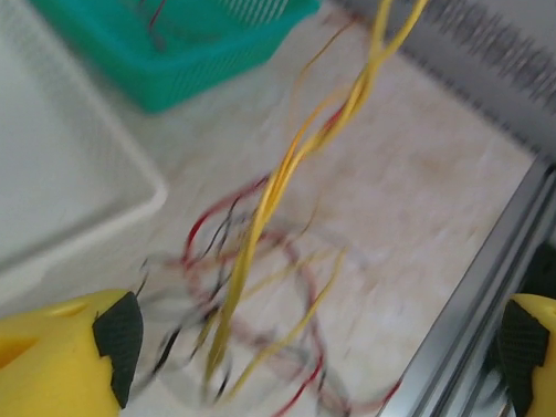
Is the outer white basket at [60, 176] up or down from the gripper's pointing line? down
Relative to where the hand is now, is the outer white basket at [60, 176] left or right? left
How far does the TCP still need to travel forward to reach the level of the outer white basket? approximately 27.0 centimeters
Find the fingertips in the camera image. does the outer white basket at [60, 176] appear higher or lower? higher
